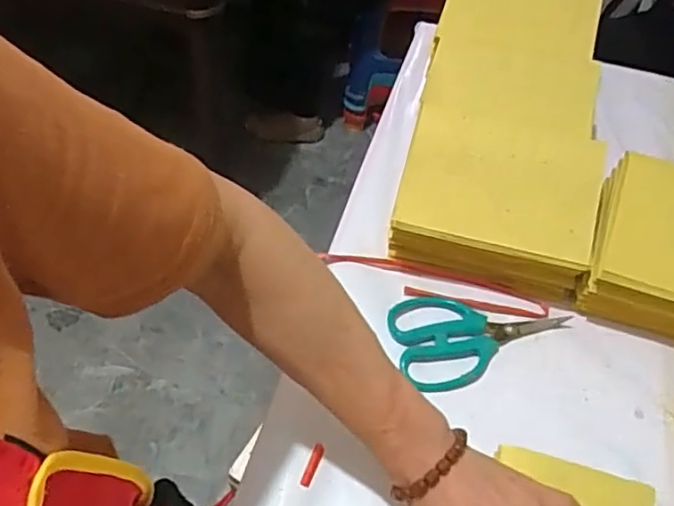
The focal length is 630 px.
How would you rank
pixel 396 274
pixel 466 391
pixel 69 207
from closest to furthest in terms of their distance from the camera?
pixel 69 207 → pixel 466 391 → pixel 396 274

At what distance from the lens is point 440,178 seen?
1.756 feet

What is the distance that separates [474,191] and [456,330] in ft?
0.390

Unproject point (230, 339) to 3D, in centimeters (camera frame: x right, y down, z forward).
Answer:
(-25.9, 21.1, 152.0)

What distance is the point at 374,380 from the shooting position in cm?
37.6

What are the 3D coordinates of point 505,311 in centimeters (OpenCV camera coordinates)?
(14.7, 5.1, 54.7)

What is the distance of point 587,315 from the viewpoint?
0.551 metres

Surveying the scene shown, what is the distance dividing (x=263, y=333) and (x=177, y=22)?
167.1cm

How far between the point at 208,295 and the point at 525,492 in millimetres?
235

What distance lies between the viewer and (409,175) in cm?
54.5

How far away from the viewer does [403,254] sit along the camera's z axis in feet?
1.875

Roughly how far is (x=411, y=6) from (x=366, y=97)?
0.318 meters

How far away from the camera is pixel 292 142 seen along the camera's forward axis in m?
1.971

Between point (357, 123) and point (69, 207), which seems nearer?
point (69, 207)

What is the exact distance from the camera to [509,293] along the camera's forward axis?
55.6 cm

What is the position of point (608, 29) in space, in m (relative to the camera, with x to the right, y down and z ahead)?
(0.443, -0.364, 1.020)

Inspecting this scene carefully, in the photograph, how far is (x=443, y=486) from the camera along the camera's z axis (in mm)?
384

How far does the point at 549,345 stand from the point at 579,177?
0.470ft

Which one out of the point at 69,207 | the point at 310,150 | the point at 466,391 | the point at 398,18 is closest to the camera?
the point at 69,207

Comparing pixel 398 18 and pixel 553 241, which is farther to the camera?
pixel 398 18

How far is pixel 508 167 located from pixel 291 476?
1.006ft

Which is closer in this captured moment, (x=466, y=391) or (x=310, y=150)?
(x=466, y=391)

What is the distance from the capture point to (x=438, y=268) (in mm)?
568
